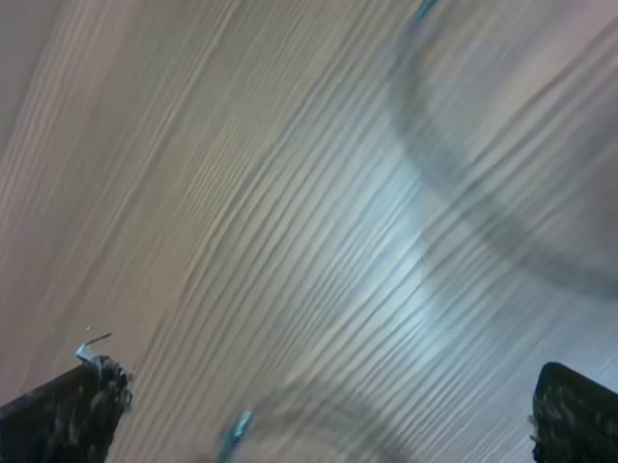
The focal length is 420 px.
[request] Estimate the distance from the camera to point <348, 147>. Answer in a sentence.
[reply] Its depth is about 28.9 cm.
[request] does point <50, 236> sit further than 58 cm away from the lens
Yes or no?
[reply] No
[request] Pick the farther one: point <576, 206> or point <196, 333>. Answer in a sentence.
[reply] The farther one is point <196, 333>.
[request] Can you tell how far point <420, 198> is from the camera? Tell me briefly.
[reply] Approximately 27.1 cm.
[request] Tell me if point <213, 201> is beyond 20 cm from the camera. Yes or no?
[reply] Yes
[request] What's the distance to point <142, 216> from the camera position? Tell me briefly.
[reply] Somewhere near 37.2 cm.
